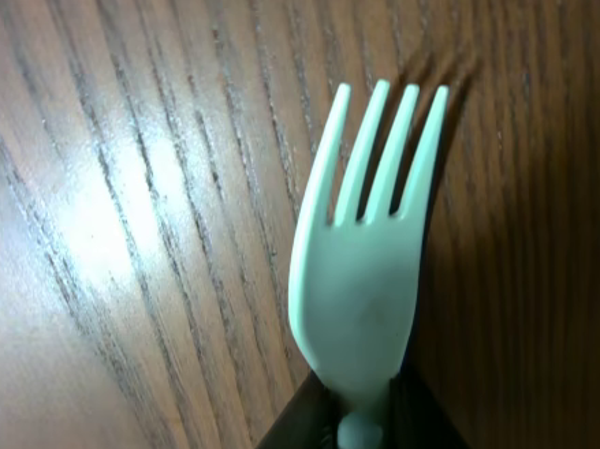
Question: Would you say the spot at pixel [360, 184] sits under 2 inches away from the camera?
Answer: No

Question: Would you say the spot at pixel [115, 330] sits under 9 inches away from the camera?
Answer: Yes

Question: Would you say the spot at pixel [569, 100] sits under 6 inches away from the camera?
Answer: Yes

